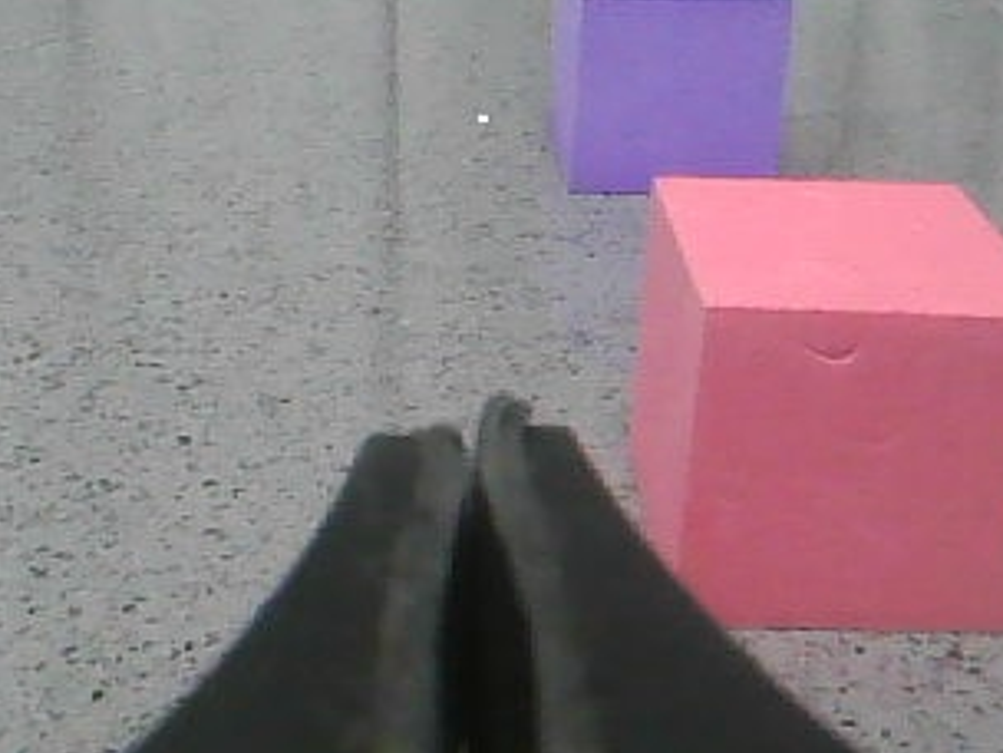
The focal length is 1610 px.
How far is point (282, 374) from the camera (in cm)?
35.6
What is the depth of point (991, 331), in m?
0.256
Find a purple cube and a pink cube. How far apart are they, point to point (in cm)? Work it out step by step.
Purple cube: at (671, 44), depth: about 45.5 cm
Pink cube: at (852, 348), depth: about 25.7 cm
Offset across the image: about 6.3 cm
Depth offset = 45.5 - 25.7 = 19.8 cm
Distance = sqrt(offset across the image^2 + depth offset^2) = sqrt(6.3^2 + 19.8^2) = 20.8 cm
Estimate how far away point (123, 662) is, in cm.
26.1
